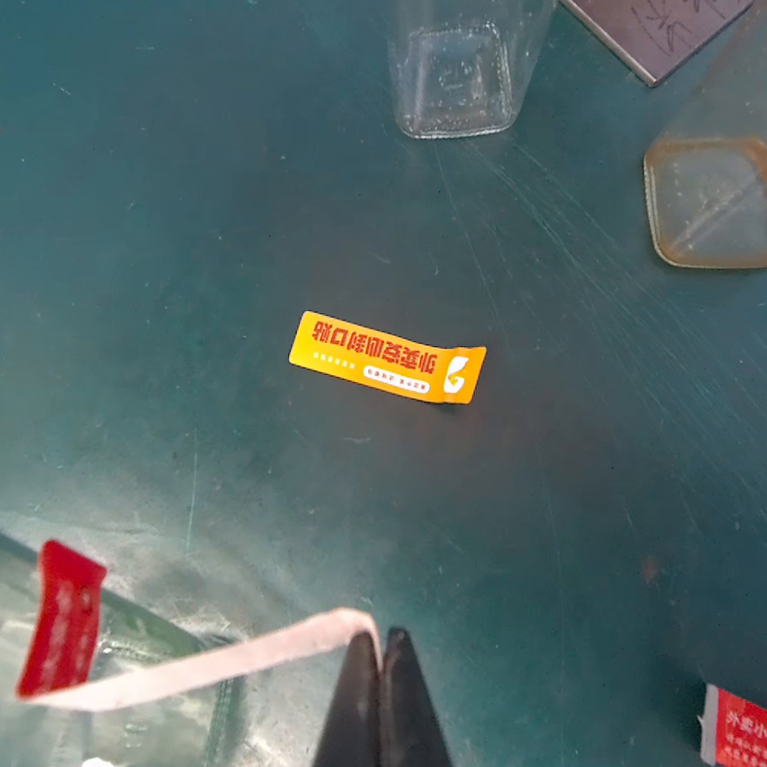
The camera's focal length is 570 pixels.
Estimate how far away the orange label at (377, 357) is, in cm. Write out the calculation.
Actual size ~ 7.5 cm
Edge pixels: (294, 340), (478, 379)
Apparent size = sqrt((478 - 294)**2 + (379 - 340)**2) = 188 px
Distance = focal length * actual size / apparent size = 570 * 7.5 / 188 = 22.7 cm
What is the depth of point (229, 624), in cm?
20.6
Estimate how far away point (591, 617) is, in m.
0.203
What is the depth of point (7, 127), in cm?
25.9
